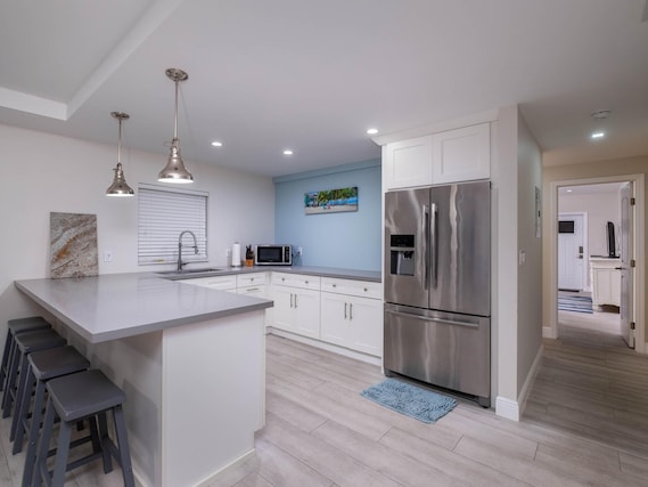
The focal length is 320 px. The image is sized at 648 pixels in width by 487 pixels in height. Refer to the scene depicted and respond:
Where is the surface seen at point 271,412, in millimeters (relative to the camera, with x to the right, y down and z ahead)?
(-404, 1295, 2445)

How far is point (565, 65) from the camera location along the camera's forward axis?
191cm

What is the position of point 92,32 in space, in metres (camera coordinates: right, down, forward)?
(-1.34, -1.22, 1.82)

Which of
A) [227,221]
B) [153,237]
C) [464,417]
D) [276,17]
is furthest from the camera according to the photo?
[227,221]

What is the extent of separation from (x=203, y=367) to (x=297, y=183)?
3713mm

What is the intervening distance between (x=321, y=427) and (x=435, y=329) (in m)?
1.25

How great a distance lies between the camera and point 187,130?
302cm

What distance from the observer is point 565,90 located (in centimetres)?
222

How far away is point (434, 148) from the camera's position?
2886 millimetres

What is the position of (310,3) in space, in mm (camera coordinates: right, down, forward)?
(-62, -1061, 1417)

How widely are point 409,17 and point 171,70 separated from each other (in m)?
1.40

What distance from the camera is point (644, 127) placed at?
2.97 meters

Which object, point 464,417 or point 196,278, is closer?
point 464,417

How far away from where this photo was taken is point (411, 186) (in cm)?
304

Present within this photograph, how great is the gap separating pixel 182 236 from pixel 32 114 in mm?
1939

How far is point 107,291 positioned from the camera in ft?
7.82

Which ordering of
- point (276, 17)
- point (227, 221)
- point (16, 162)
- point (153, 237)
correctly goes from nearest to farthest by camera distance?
point (276, 17) → point (16, 162) → point (153, 237) → point (227, 221)

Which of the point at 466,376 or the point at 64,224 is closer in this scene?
the point at 466,376

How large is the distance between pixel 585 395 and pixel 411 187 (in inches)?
92.5

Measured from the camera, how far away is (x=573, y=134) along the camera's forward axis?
3.13 m

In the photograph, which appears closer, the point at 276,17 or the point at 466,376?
the point at 276,17

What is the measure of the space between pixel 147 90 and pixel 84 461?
2274mm

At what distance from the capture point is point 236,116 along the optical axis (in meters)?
2.68
